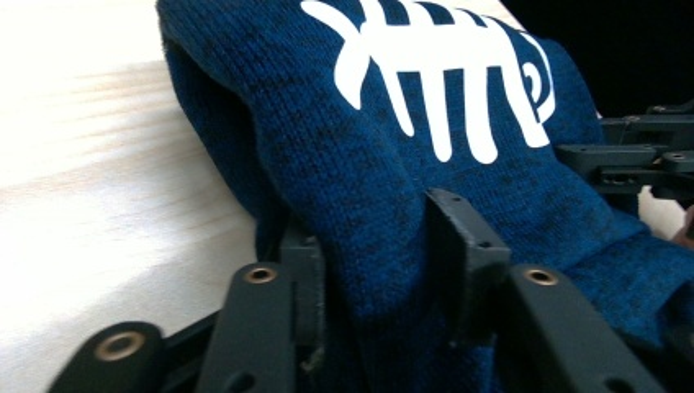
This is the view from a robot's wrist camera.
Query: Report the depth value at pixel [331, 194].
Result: approx. 7 centimeters
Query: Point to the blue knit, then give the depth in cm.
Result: [393, 164], 8 centimeters
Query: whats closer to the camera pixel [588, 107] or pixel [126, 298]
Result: pixel [126, 298]
